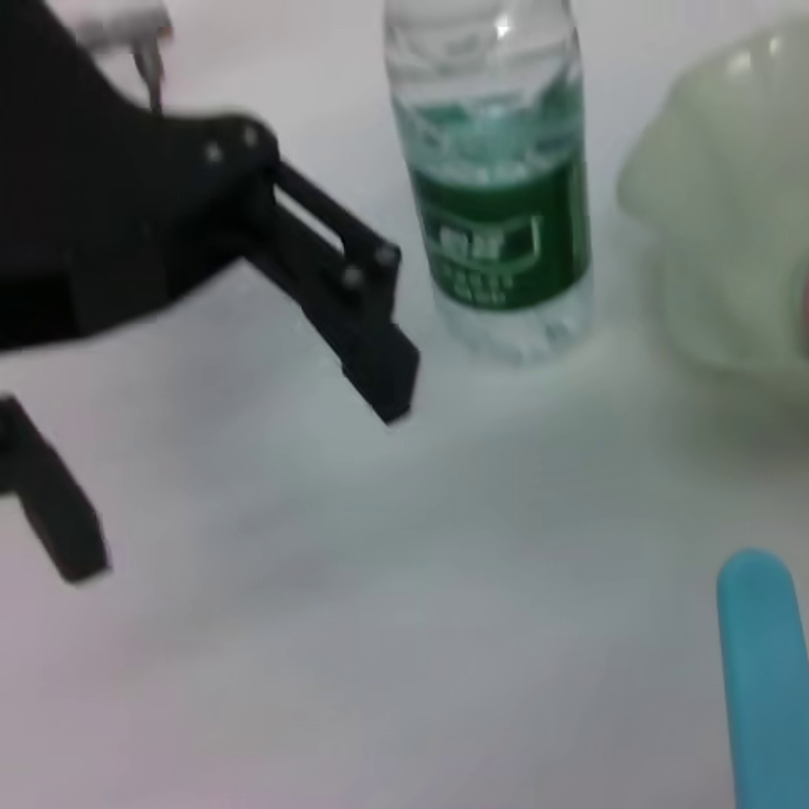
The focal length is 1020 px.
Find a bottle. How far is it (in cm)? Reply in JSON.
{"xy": [503, 186], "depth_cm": 31.3}
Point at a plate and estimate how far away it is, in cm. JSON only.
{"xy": [735, 219], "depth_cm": 39.1}
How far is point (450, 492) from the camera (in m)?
0.34
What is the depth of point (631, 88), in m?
0.48
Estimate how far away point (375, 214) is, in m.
0.44
